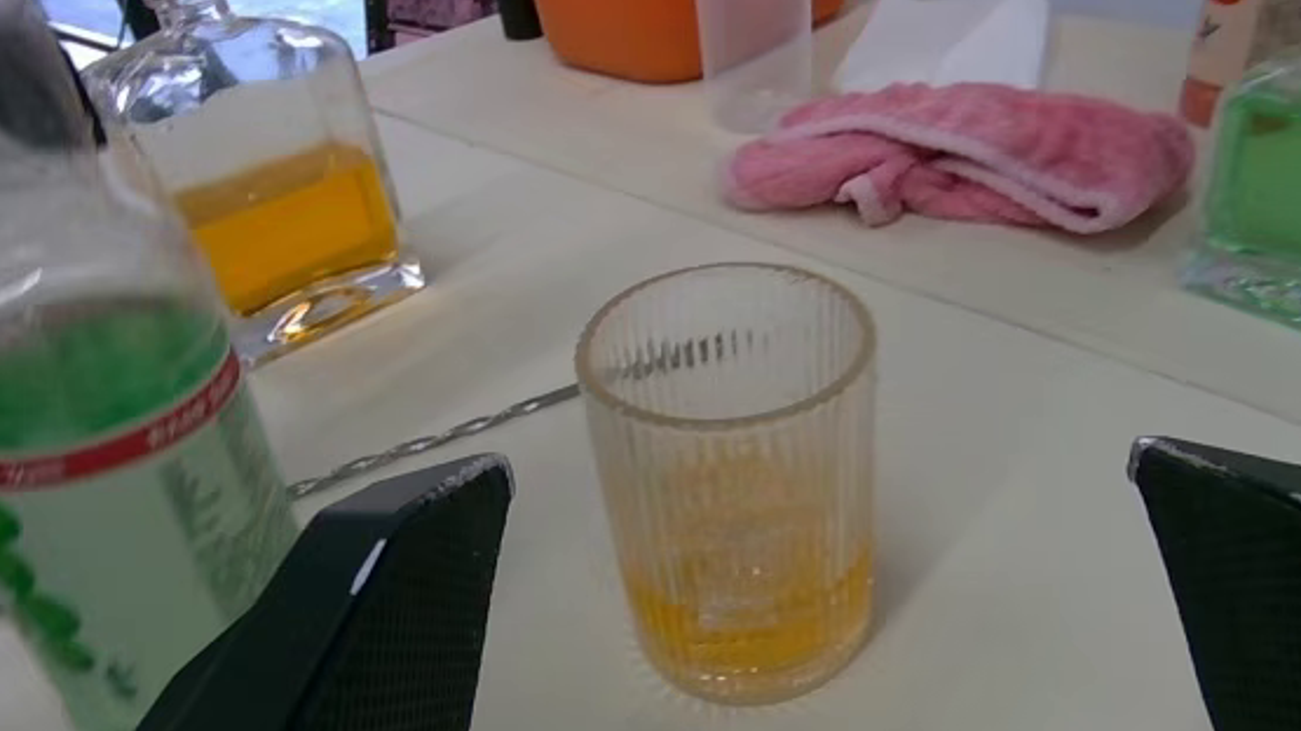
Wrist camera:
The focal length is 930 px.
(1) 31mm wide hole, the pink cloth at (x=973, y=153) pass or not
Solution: Nope.
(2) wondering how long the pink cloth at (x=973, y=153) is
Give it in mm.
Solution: 211mm.
